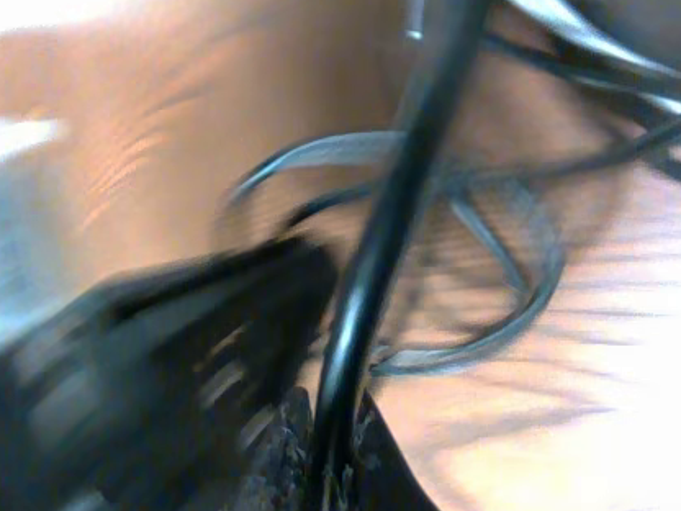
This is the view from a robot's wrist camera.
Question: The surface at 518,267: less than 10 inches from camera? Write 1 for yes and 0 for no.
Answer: 1

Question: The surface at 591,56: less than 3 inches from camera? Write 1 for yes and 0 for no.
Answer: 0

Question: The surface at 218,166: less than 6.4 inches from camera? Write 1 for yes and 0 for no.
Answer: 0

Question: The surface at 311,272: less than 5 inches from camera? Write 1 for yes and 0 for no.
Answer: 0

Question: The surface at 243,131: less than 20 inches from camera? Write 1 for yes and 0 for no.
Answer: 1

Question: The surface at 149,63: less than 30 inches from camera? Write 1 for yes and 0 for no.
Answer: 1

